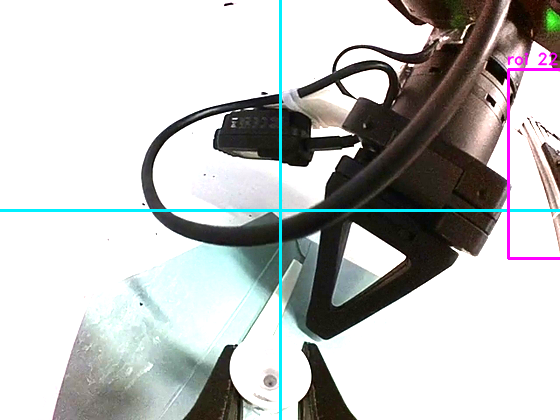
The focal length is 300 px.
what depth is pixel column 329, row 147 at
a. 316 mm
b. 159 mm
b.
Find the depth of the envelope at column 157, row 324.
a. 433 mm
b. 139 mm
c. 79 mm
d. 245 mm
b.
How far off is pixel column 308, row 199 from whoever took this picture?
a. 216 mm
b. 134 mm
a.
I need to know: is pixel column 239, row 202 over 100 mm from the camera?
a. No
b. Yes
b.
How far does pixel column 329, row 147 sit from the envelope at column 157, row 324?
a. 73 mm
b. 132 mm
b.
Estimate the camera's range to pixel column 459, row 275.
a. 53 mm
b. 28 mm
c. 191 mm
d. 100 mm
c.
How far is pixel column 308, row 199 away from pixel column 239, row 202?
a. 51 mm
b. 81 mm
a.
